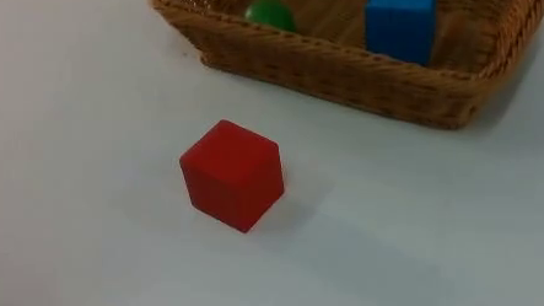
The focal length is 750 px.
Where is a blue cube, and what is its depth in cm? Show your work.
Location: (402, 0)
Edges: (364, 16), (434, 19)
Apparent size = √((434 - 364)² + (19 - 16)²) = 70 px
True size ≈ 5.2 cm
Distance = focal length · true size / apparent size = 750 · 5.2 / 70 = 55.7 cm
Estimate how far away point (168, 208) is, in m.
0.53
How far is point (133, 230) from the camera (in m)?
0.51
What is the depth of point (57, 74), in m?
0.63
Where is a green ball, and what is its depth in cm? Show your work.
Location: (270, 12)
Edges: (248, 6), (293, 18)
Apparent size = √((293 - 248)² + (18 - 6)²) = 47 px
True size ≈ 3.6 cm
Distance = focal length · true size / apparent size = 750 · 3.6 / 47 = 57.4 cm
